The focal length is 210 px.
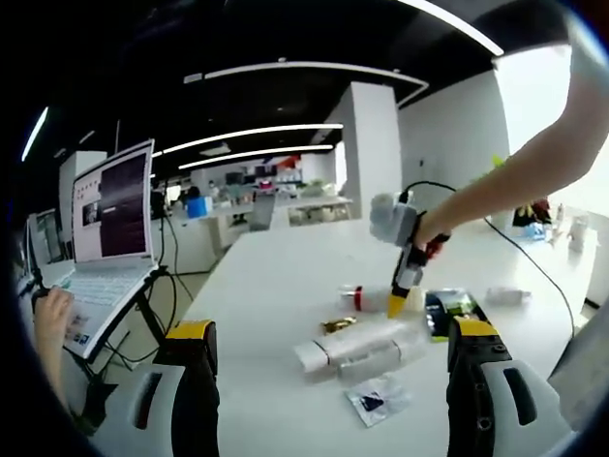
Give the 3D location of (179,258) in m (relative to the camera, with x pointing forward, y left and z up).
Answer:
(2.431, 1.737, -0.384)

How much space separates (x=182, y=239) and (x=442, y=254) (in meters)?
2.78

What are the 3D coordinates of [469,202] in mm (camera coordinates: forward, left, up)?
(211, -222, 38)

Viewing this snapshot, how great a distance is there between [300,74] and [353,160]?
1526mm

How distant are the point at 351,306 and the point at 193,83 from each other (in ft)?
10.67

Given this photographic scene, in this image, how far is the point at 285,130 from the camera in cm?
477.8

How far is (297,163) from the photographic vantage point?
16.303 feet

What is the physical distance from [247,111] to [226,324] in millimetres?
4108

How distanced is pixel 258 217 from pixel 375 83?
2.59m

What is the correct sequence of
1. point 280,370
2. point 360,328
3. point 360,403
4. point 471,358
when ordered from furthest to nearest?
point 360,328
point 280,370
point 360,403
point 471,358

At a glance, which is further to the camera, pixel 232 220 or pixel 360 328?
pixel 232 220

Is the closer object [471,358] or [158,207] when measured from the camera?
[471,358]

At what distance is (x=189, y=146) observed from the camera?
441.9 centimetres

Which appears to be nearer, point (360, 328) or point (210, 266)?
point (360, 328)

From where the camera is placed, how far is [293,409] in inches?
6.60

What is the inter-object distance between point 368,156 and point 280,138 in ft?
10.04

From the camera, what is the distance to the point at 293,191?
505.5 centimetres

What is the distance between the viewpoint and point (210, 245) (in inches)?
97.57

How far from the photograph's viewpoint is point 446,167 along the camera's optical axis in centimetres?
224.5

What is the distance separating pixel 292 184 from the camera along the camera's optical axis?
505.4 cm

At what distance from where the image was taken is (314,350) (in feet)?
0.77

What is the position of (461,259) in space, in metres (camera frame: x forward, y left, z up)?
(0.466, -0.456, -0.090)

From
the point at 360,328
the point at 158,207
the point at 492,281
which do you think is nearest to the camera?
the point at 360,328
